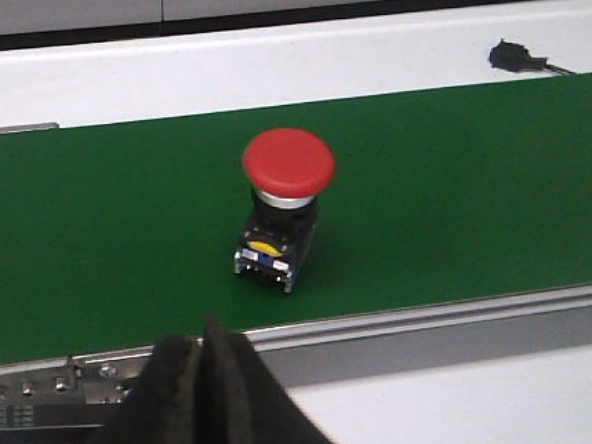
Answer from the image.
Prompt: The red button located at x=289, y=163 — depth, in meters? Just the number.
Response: 0.281

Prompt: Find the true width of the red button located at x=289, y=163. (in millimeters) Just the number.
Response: 38

